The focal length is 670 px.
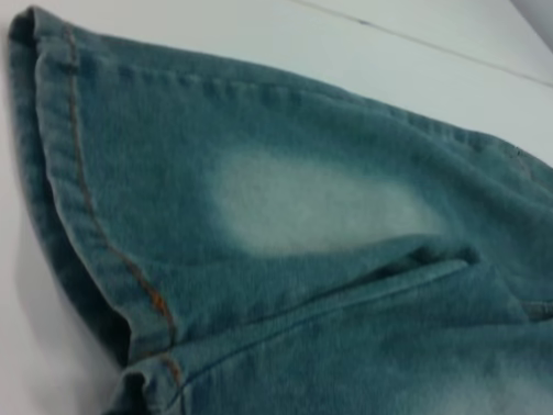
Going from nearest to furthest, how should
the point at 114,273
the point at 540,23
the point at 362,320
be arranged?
the point at 114,273 < the point at 362,320 < the point at 540,23

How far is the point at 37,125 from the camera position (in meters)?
0.280

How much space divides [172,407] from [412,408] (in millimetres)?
120

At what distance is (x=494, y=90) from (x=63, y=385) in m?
0.586

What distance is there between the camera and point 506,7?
3.220ft

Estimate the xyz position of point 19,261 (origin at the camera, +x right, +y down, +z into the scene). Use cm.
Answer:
(-9.0, 1.9, 23.3)

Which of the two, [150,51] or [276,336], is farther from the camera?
[150,51]

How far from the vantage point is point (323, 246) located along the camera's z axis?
0.338 m

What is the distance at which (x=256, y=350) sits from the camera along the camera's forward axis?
0.241 metres

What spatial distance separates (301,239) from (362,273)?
0.170ft

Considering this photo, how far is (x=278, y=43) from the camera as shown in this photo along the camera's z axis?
0.470m

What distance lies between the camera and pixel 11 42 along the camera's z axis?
12.00 inches

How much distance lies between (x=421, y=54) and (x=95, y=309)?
0.478 metres

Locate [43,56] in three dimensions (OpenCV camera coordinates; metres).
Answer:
(-0.103, -0.067, 0.300)

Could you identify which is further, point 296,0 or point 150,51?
point 296,0

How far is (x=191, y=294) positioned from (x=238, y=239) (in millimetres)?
79

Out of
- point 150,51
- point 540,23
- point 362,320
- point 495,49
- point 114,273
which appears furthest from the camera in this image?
point 540,23

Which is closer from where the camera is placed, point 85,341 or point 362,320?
point 85,341

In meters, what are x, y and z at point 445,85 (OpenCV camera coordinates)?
(0.153, -0.111, 0.617)

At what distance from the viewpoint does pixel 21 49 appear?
12.02 inches

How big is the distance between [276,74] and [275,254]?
0.459 feet

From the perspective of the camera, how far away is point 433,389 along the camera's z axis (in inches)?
11.60

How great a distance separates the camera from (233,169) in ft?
1.101
